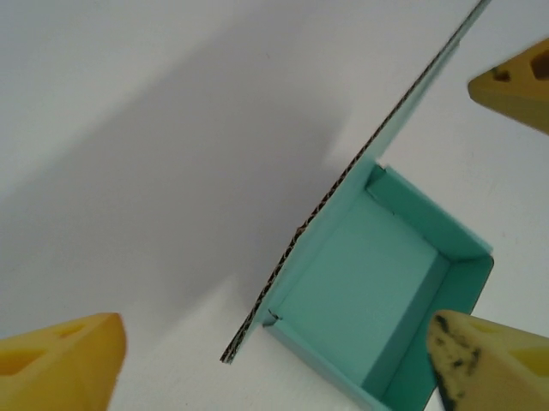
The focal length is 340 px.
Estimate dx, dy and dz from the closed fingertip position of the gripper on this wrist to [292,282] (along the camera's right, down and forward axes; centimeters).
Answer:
(1.4, 2.4, 15.9)

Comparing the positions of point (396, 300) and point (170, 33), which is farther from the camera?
point (170, 33)

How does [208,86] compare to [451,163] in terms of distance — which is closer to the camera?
[208,86]

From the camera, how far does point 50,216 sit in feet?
0.762

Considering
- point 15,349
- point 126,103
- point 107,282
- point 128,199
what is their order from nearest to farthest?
point 15,349, point 107,282, point 128,199, point 126,103

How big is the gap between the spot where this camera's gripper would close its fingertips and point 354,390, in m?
0.155

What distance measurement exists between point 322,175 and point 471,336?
224 millimetres

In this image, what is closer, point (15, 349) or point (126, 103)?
point (15, 349)

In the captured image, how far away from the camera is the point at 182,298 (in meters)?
0.234

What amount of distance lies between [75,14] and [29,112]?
0.341 feet

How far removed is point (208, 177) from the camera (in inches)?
10.52

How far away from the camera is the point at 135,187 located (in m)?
0.252

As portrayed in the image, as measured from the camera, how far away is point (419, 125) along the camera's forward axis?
0.335 meters

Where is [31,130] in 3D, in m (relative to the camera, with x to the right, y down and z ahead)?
(-0.179, -0.056, 0.249)

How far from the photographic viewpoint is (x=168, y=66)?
29.3 centimetres

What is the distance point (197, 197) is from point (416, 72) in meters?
0.272

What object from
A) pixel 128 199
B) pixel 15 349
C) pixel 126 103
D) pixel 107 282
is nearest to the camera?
pixel 15 349

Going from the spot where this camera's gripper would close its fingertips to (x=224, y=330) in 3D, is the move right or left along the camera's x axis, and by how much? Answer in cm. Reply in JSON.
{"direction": "left", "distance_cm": 3.5}

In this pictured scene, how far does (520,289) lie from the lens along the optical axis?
0.973ft

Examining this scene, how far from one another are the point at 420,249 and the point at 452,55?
234 millimetres

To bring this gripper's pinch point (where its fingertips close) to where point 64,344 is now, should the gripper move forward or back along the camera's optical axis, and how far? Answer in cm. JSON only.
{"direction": "back", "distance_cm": 2.0}

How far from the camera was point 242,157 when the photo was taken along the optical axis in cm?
28.0

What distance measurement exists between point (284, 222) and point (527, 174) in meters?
0.269

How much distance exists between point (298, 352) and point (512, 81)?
0.639ft

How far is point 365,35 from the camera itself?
1.183ft

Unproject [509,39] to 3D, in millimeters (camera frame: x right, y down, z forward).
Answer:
(295, -206, 414)

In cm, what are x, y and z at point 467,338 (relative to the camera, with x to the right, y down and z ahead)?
(4.5, 3.0, 7.6)
